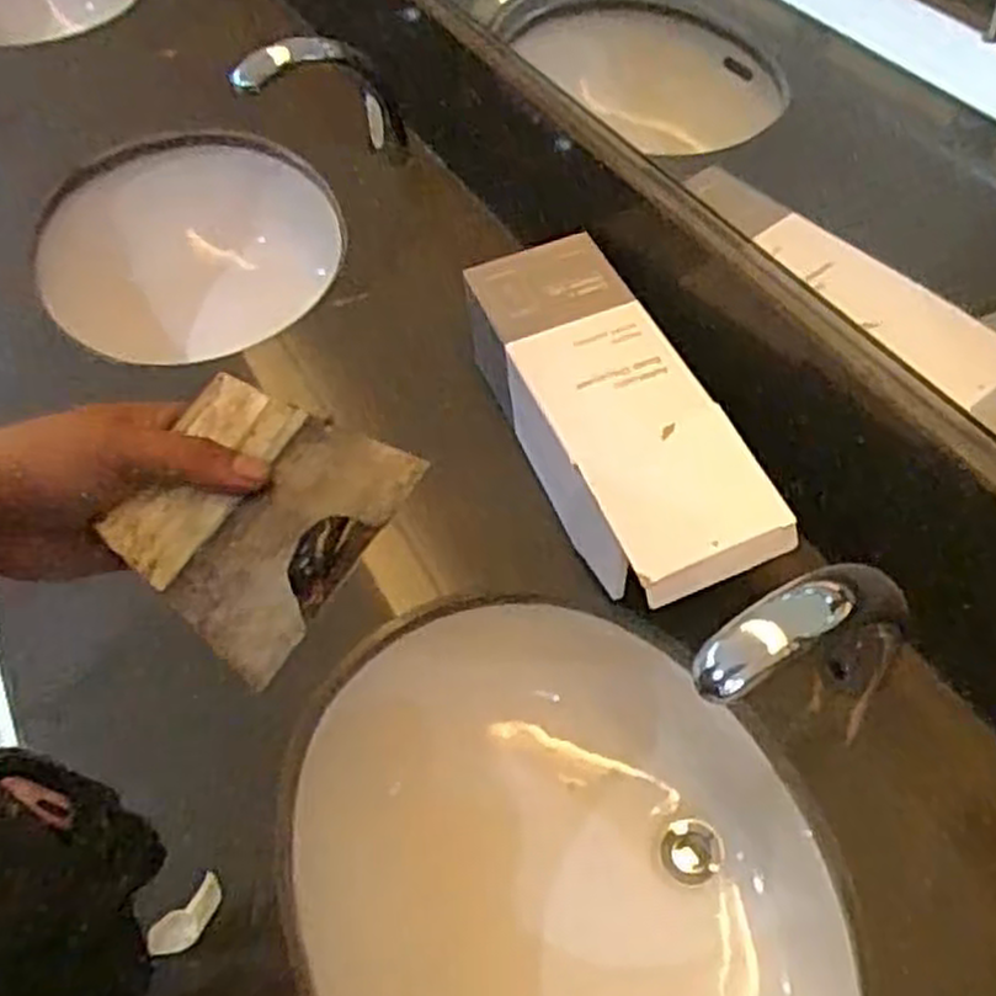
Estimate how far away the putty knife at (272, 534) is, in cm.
39.2
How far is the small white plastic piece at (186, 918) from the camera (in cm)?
59.3
